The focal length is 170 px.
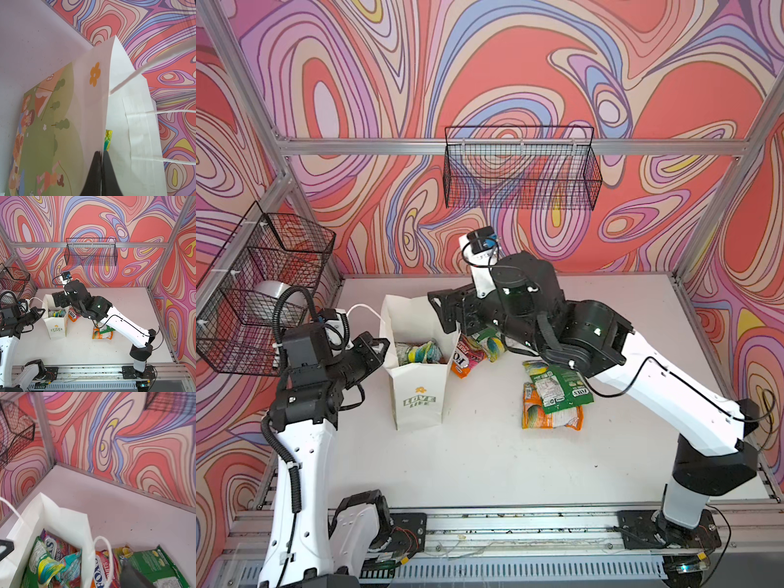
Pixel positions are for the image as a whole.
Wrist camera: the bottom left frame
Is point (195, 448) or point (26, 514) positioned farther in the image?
point (195, 448)

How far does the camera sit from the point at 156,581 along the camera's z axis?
48.2cm

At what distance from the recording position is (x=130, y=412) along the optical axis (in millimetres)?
571

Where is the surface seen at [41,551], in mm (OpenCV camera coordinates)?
(-130, 135, 373)

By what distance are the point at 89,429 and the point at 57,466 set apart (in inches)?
10.04

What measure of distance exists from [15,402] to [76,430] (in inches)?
10.52

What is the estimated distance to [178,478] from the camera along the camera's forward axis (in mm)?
657

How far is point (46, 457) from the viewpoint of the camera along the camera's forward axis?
82.4 cm

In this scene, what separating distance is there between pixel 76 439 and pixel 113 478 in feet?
0.74

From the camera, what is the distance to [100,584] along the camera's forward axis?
480 millimetres

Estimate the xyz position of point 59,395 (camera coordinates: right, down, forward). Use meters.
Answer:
(-0.144, -0.344, 0.612)

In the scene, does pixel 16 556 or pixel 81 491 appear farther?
pixel 81 491

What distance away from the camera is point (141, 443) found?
2.046 feet

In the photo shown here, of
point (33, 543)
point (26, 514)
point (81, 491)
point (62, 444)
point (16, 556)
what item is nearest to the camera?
point (16, 556)

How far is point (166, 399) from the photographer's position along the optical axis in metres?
0.52

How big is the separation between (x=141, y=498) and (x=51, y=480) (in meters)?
0.38

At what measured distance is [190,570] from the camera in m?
0.55
